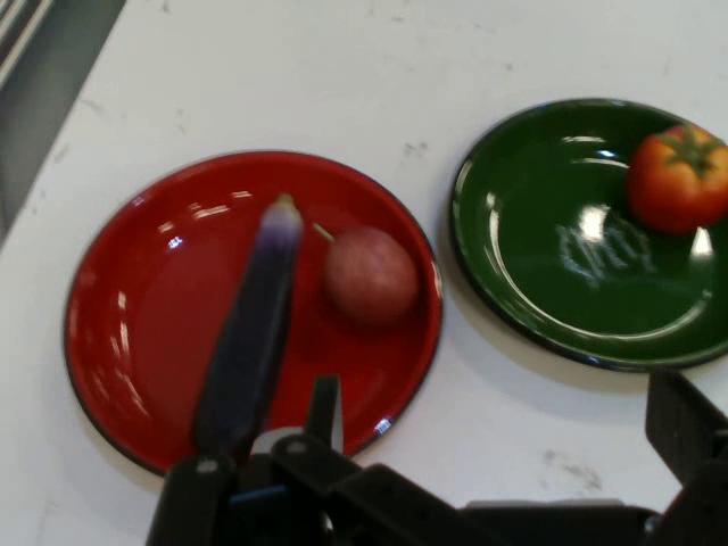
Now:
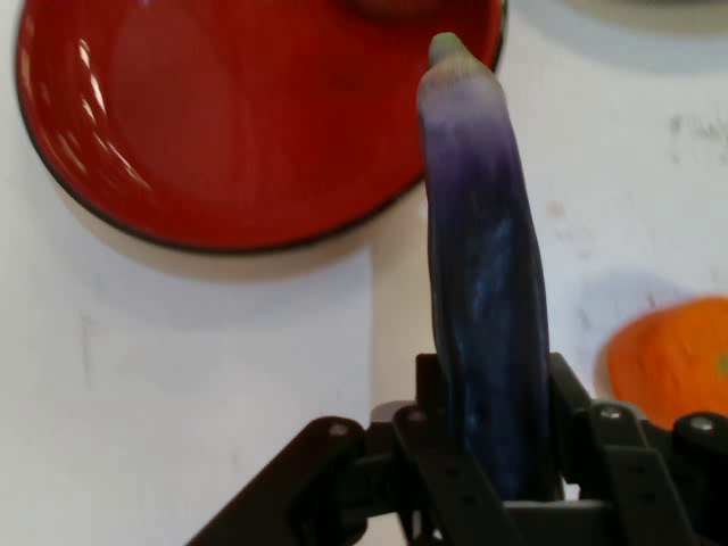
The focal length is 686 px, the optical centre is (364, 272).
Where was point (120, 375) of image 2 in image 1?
out of view
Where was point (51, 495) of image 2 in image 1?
out of view
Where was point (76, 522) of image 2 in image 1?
out of view
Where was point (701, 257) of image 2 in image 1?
out of view
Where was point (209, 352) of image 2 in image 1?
out of view
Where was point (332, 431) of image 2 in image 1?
on the gripper
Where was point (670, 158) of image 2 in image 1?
[537, 484]
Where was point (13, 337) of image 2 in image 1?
out of view
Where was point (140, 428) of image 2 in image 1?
out of view
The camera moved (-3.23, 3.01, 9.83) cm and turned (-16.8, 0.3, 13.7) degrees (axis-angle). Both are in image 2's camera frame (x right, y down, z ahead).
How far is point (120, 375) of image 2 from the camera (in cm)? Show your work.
In image 1: out of view, so can't triangulate
Depth by eye ≈ 34.1 cm
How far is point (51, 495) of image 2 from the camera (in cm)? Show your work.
In image 1: out of view, so can't triangulate
Depth by eye ≈ 33.2 cm
